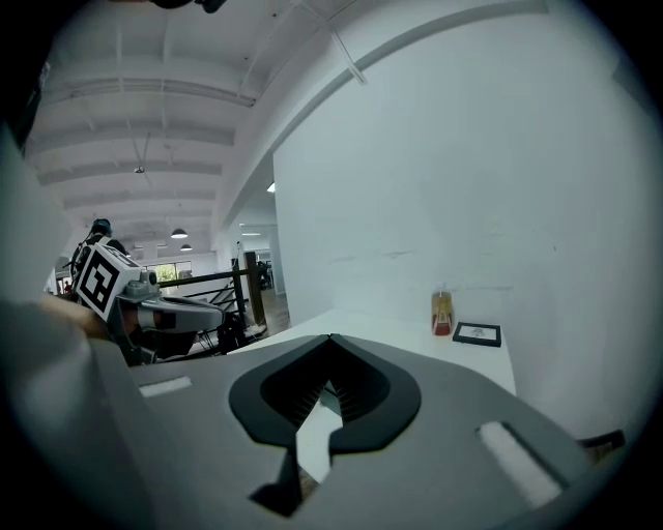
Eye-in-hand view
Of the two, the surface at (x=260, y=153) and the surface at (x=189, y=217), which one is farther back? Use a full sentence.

Between the surface at (x=260, y=153) and the surface at (x=189, y=217), the greater distance from the camera belongs to the surface at (x=189, y=217).

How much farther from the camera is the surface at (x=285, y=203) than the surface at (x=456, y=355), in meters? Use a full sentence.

The distance from the camera to the surface at (x=285, y=203) minus the distance to the surface at (x=456, y=355) comes out to 0.81 metres.

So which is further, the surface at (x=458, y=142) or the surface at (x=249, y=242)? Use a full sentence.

Of the surface at (x=458, y=142) and the surface at (x=249, y=242), the more remote from the camera is the surface at (x=249, y=242).

